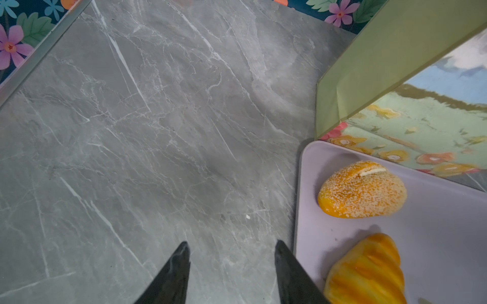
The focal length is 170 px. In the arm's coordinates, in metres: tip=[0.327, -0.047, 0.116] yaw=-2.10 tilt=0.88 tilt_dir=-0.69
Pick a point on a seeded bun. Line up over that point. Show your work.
Seeded bun: pixel (362, 191)
Spot straight below the gripper: (213, 241)
Offset right in the image ≈ 0.157 m
Offset up in the image ≈ 0.047 m
Image right, in the arm's axes = (cos(yaw), sin(yaw)) = (cos(-2.10), sin(-2.10)) = (-0.505, -0.863)
Image up, in the arm's axes = (-sin(yaw), cos(yaw)) = (0.863, -0.505)
Move = offset right * image right + offset up * image up = 0.157 * (-0.505, -0.863) + 0.047 * (0.863, -0.505) = (-0.039, -0.159) m
Target = tip + move = (0.327, -0.047) + (-0.039, -0.159) = (0.288, -0.206) m
Distance to move = sqrt((-0.039)^2 + (-0.159)^2) = 0.164 m
Lined up before the move (within 0.02 m)? 0.164 >= 0.02, so no
